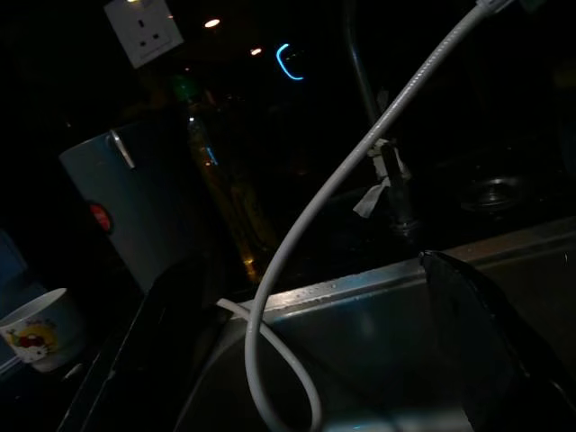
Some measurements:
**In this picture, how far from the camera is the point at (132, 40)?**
roughly 45.0 cm

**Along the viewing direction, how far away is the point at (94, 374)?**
roughly 6.3 cm

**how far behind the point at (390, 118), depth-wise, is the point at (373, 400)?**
roughly 11.3 cm

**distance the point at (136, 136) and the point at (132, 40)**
roughly 13.7 cm

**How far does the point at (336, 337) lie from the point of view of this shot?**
roughly 42.5 cm

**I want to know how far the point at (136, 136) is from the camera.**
roughly 40.6 cm

